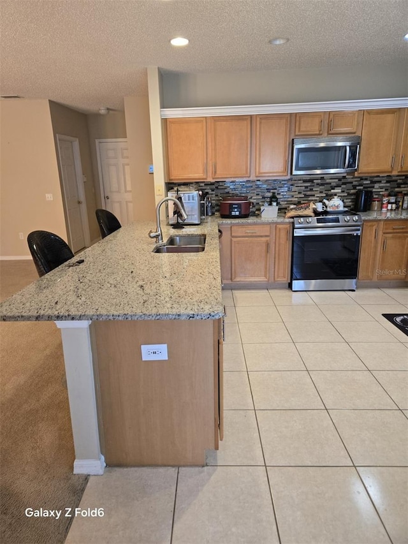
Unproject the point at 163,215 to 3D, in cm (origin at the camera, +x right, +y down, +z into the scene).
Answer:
(-50, -69, 419)

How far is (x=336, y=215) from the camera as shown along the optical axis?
3.90 metres

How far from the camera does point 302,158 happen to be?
13.1 ft

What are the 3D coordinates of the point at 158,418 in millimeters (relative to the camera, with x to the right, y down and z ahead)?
(-215, 688, 1609)

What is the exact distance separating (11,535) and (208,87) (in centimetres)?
432

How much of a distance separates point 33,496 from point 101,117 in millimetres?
6498

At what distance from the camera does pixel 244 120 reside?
156 inches

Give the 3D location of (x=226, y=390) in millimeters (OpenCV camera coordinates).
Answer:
(150, 784, 2256)

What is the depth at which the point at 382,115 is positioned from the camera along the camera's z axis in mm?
3854

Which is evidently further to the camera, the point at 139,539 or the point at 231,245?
the point at 231,245

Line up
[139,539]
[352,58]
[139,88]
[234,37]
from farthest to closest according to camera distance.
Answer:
[139,88]
[352,58]
[234,37]
[139,539]

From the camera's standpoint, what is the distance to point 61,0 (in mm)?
2238

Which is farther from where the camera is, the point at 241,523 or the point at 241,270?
the point at 241,270

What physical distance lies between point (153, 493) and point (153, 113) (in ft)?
11.9

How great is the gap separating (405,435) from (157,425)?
4.38 ft

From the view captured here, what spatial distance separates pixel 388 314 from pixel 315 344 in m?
1.05

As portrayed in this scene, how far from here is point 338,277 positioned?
4.01 metres

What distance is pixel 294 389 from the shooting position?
2238mm

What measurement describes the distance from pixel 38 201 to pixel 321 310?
4.79 meters

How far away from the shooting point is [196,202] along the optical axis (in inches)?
138

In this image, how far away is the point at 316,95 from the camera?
160 inches

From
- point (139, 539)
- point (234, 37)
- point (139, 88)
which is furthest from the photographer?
point (139, 88)
